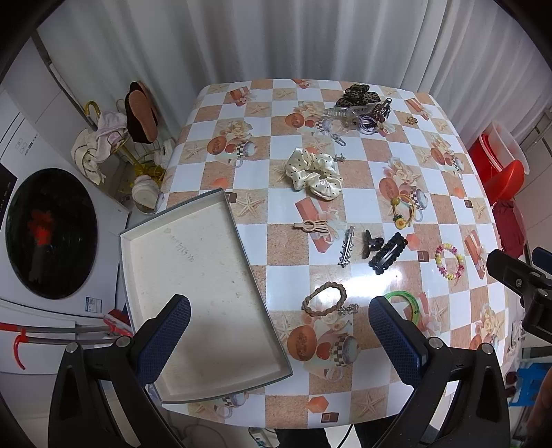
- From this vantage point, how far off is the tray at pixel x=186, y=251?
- about 12.6 in
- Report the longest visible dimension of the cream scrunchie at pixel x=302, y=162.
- about 3.9 in
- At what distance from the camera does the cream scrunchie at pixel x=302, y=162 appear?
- about 12.9 in
